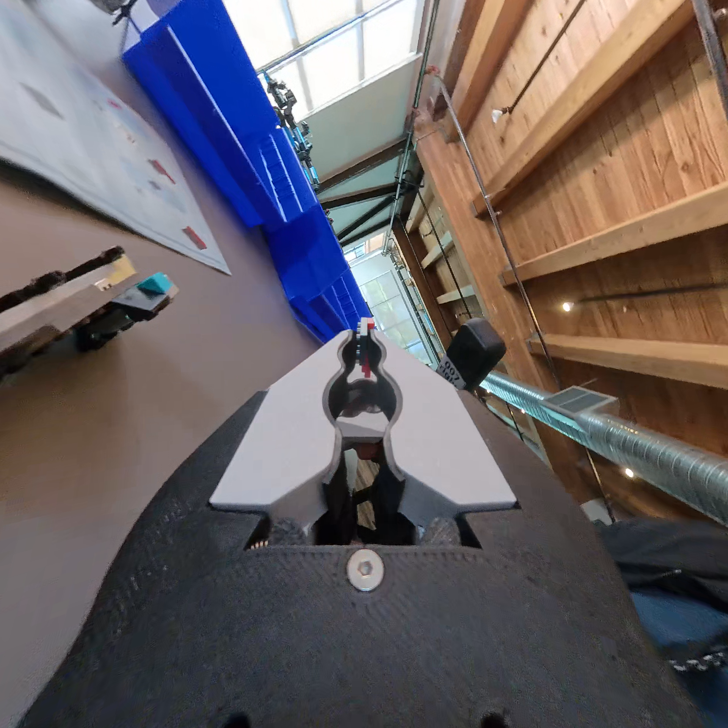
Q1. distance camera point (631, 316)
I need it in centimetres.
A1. about 326.8 cm

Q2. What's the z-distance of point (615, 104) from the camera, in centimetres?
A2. about 248.5 cm

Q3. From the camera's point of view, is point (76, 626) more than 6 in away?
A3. no

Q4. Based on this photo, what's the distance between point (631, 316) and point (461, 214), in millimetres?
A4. about 2834 mm

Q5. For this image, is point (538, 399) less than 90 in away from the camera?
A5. no

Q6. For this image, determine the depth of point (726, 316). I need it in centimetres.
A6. about 240.8 cm

